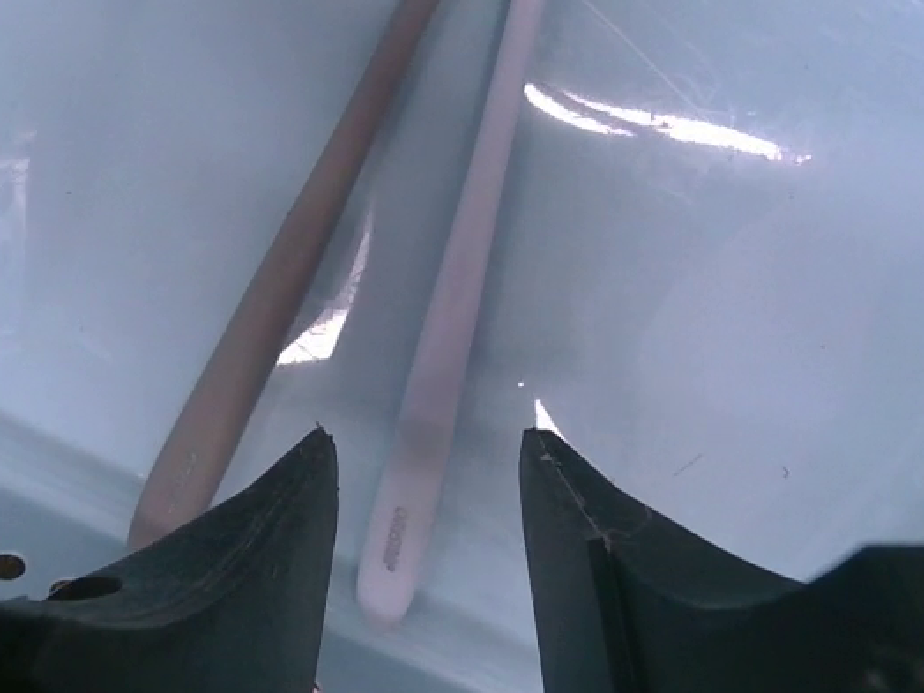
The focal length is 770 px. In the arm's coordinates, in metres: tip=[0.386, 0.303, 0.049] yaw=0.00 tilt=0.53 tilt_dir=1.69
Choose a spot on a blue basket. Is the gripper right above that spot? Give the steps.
Blue basket: at (847, 189)
Spot straight below the gripper: (411, 385)
Offset right in the image: about 0.088 m
Offset up in the image: about 0.044 m
Image right, in the arm's axes = (cos(yaw), sin(yaw)) = (cos(0.00), sin(0.00)) = (1.000, 0.000)
Image up, in the arm's axes = (-sin(yaw), cos(yaw)) = (0.000, 1.000)
Move = offset right * image right + offset up * image up = 0.088 * (1.000, 0.000) + 0.044 * (0.000, 1.000) = (0.088, 0.044) m
Goal = tip + move = (0.386, 0.303) + (0.088, 0.044) = (0.474, 0.347) m
Distance to move = sqrt(0.088^2 + 0.044^2) = 0.098 m
Lined up (within 0.02 m)? 0.098 >= 0.02, so no
